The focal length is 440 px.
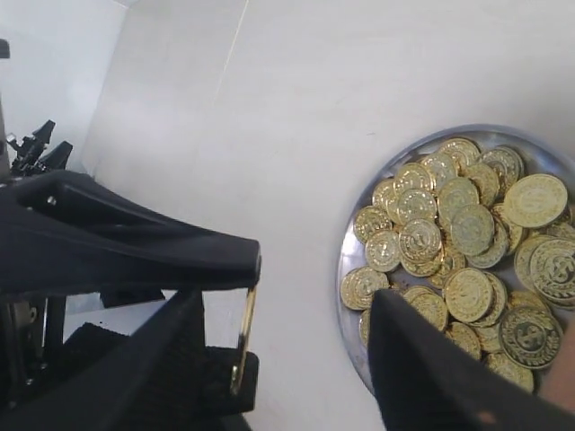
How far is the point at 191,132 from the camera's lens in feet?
2.61

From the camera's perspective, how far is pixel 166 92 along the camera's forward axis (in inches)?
38.97

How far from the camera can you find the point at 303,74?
0.54 meters

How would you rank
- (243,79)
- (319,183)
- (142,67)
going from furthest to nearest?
1. (142,67)
2. (243,79)
3. (319,183)

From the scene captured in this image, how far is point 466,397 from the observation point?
7.0cm

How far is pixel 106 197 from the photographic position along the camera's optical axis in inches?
5.89

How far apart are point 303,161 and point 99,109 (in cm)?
134.1

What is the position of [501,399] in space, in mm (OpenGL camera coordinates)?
(34, -31, -70)

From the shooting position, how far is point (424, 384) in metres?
0.08

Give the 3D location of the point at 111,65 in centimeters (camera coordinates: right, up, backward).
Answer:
(-62.3, 47.8, -159.7)

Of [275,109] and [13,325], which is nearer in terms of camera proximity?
[13,325]

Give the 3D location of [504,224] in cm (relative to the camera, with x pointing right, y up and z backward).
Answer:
(13.4, -1.6, -27.4)

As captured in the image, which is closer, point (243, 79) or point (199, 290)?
point (199, 290)

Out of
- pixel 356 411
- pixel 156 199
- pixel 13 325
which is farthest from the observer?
pixel 156 199

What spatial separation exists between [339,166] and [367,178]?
45 mm

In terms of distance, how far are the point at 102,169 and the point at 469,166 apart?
1.20 metres

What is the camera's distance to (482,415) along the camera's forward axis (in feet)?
0.21

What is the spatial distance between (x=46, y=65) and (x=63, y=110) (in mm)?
152

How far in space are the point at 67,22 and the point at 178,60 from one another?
2.461ft

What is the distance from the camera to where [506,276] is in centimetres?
27.2

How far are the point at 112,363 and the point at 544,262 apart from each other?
24.4 cm

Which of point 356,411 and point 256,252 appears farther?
point 356,411

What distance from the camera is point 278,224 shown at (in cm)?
49.4
